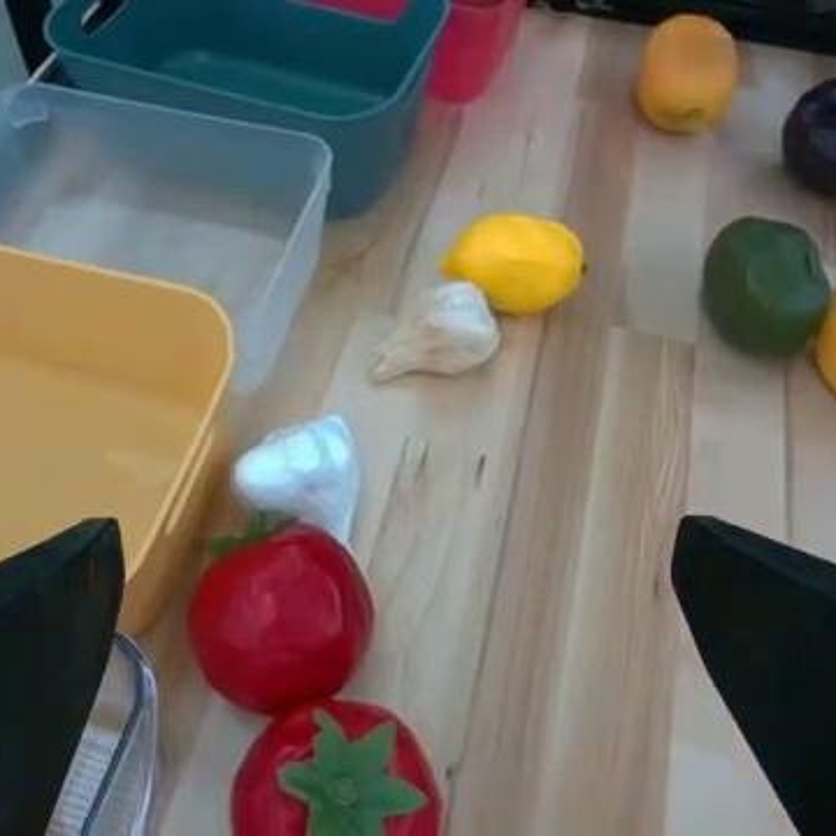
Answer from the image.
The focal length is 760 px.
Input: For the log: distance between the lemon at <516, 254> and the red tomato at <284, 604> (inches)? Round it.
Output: 8
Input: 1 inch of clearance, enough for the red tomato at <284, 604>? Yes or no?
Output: no
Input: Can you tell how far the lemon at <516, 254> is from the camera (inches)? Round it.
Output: 15
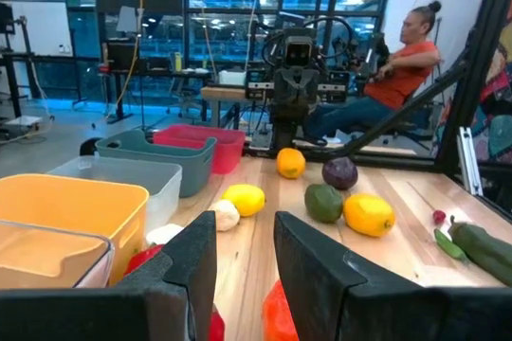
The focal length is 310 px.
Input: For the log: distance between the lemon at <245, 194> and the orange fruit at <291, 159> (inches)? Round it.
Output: 8
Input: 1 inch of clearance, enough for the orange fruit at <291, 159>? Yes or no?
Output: no
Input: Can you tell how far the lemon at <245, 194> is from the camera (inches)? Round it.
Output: 18
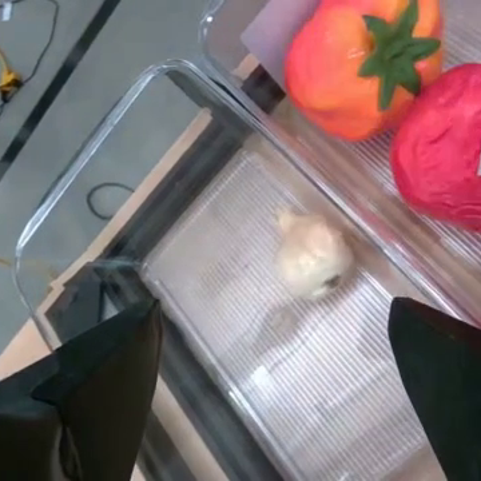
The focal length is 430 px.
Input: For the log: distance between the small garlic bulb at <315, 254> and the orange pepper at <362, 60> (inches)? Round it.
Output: 4
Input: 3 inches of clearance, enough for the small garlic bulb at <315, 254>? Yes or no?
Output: yes
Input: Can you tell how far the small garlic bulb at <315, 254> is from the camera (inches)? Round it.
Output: 9
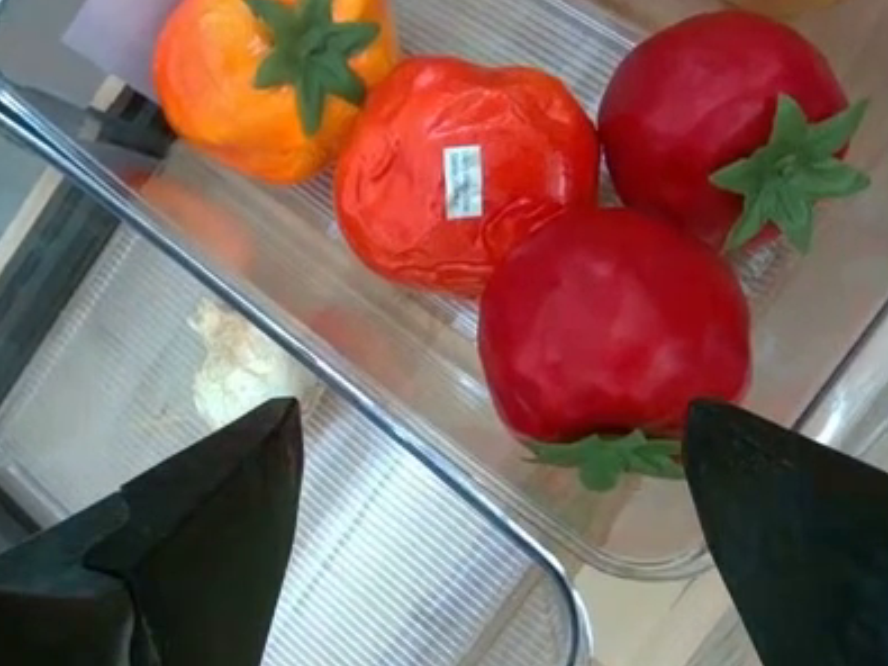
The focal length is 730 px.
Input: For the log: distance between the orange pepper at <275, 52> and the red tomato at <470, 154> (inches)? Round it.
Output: 3
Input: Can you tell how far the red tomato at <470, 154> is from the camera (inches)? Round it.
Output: 8
